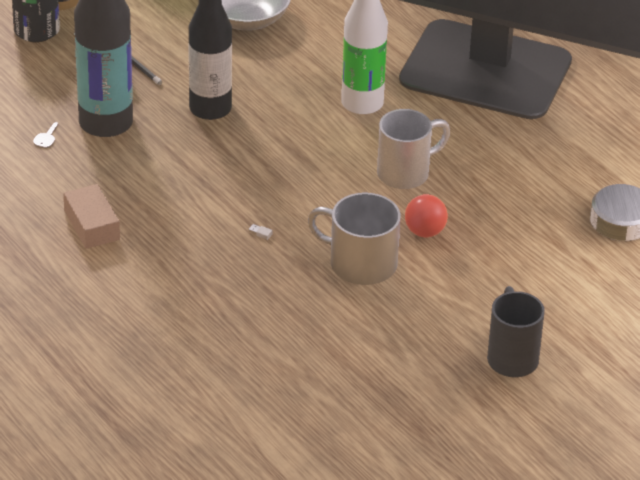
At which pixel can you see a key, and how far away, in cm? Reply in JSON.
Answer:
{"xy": [45, 138], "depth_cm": 364.4}

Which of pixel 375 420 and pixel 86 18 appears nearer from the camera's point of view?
pixel 375 420

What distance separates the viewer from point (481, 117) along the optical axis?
370.9cm

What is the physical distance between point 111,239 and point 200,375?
278mm

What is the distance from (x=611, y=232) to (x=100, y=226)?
2.221 feet

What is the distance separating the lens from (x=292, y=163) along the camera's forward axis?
3623 mm

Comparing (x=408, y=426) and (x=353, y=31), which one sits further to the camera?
(x=353, y=31)

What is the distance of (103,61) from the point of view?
140.47 inches

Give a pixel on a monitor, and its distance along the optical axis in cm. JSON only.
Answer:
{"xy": [508, 59], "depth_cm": 378.4}

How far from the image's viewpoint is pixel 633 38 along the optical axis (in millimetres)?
3655

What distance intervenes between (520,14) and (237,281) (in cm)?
59.5

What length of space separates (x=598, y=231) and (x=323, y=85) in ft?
1.576

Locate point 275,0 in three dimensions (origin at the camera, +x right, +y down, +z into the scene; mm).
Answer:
(-65, -352, 3879)

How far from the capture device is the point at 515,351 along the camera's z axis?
329.0cm

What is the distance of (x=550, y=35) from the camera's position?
12.150ft

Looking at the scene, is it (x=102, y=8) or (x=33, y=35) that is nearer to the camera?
(x=102, y=8)

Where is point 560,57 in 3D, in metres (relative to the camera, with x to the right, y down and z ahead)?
(0.346, -0.263, 3.801)

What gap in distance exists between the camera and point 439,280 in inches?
135.92

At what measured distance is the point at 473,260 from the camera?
137.14 inches
